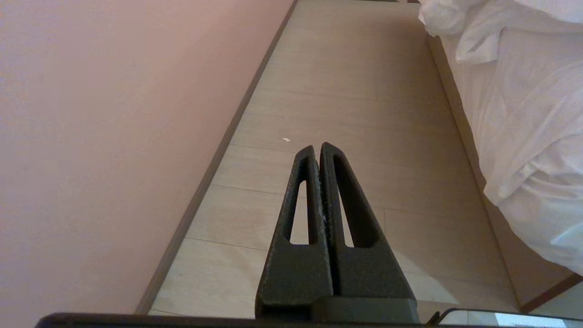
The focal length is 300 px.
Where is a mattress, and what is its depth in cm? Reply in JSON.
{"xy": [521, 89], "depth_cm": 50.2}
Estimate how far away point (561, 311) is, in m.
0.654
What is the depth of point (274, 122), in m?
1.200
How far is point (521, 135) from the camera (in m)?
0.481
